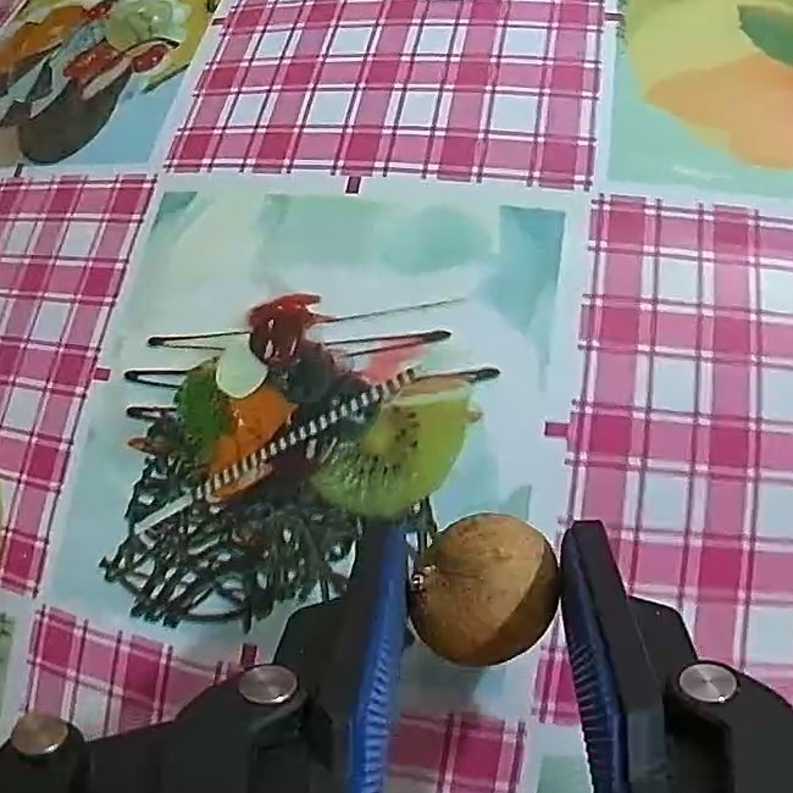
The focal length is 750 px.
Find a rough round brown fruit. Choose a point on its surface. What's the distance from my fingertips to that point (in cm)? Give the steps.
Where the fingertips would meet: pixel (481, 558), depth ≈ 12.9 cm
Rough round brown fruit: pixel (488, 578), depth ≈ 10.8 cm
Forward = object depth - fingertip depth = 10.8 - 12.9 = -2.1 cm
Right of the fingertips ≈ 0.1 cm
Down from the fingertips ≈ -0.3 cm
Straight-line distance = sqrt(forward^2 + right^2 + down^2) = sqrt((-2.1)^2 + 0.1^2 + (-0.3)^2) = 2.1 cm
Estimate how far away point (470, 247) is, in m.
0.182
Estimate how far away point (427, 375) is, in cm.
17.0
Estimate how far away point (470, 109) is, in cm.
19.7
